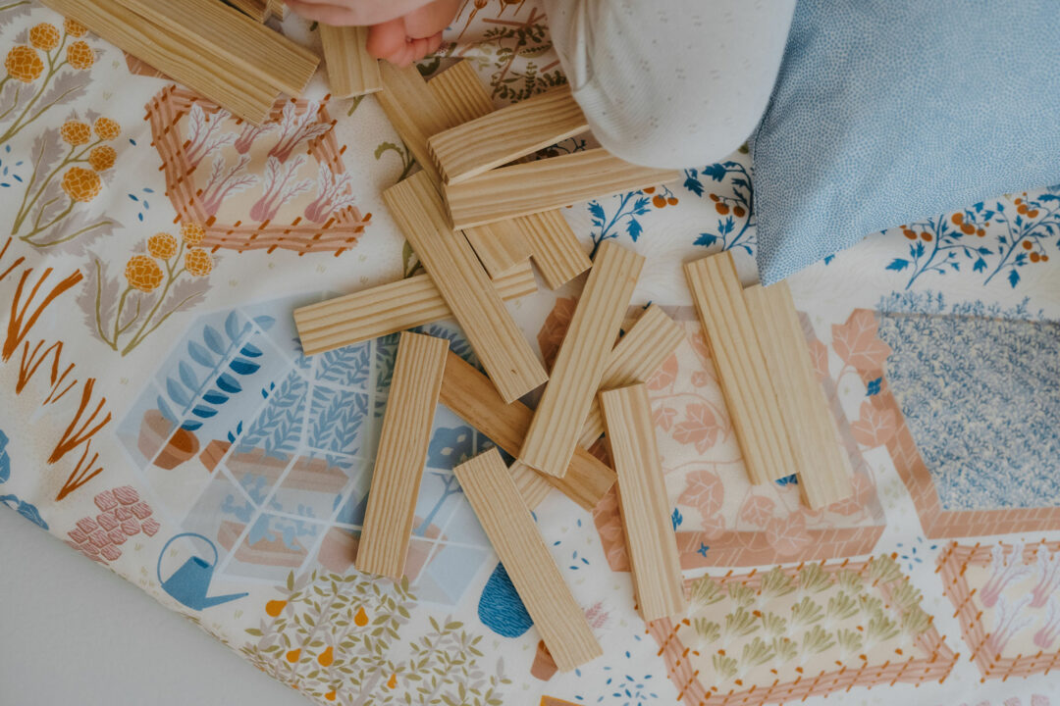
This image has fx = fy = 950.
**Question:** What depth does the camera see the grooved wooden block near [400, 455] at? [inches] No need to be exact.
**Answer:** 18 inches

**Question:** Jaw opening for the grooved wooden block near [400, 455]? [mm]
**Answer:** 24 millimetres

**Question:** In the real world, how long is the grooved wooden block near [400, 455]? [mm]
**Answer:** 117 millimetres

